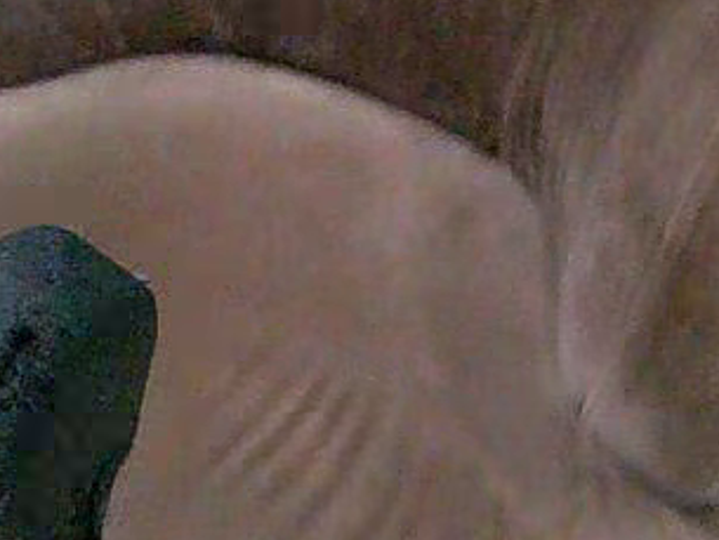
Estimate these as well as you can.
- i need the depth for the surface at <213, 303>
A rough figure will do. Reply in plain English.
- The z-distance from the camera to the surface at <213, 303> is 59 centimetres.
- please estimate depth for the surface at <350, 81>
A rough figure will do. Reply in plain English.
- The surface at <350, 81> has a depth from the camera of 79 centimetres.
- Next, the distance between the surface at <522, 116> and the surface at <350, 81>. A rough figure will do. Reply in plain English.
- The straight-line distance between the surface at <522, 116> and the surface at <350, 81> is 18 centimetres.
